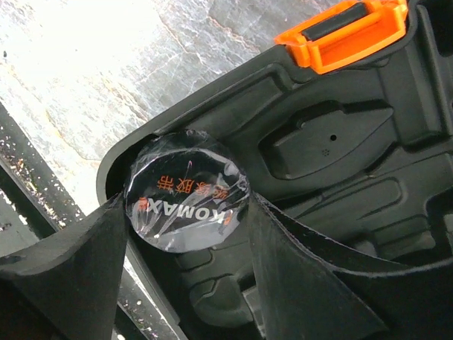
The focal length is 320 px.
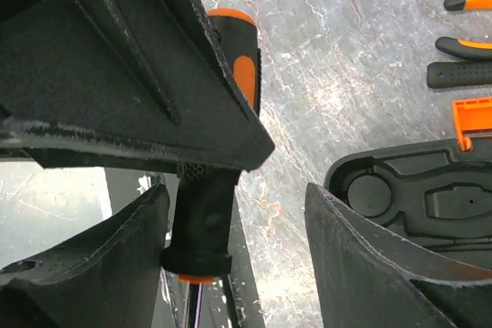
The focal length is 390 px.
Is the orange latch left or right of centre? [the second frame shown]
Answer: Right.
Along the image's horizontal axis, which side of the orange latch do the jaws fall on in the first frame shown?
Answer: Left.
